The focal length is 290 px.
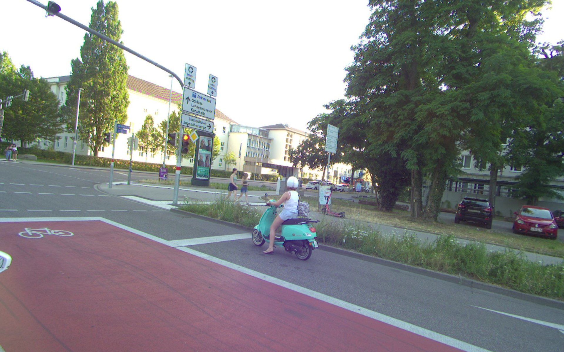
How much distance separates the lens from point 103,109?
3687cm

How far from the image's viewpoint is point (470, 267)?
6241 mm

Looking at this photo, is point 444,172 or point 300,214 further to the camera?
point 444,172

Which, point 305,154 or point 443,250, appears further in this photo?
point 305,154

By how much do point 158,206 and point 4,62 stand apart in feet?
156

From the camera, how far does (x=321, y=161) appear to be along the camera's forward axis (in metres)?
37.4

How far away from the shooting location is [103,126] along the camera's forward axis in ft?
121

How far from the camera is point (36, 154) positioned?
118 ft

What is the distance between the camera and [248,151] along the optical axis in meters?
75.0

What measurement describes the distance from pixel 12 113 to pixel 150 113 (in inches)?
960

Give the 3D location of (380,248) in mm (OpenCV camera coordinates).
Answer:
(2429, 1569, 7250)

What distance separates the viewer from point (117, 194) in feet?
45.8

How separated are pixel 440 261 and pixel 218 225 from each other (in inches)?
247

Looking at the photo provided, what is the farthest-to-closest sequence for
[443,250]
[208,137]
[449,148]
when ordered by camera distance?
[208,137]
[449,148]
[443,250]

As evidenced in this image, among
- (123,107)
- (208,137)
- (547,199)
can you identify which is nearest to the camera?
(208,137)

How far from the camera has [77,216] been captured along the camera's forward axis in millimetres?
7715

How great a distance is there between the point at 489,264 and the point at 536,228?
12661 mm

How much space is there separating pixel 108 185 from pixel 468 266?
738 inches

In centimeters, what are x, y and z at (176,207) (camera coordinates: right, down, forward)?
(-441, 93, 1194)

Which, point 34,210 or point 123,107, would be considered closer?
point 34,210

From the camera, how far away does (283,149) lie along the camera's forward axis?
78159 millimetres

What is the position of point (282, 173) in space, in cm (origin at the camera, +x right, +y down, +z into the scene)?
(-27, -272, 7586)

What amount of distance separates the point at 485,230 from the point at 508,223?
9290 millimetres
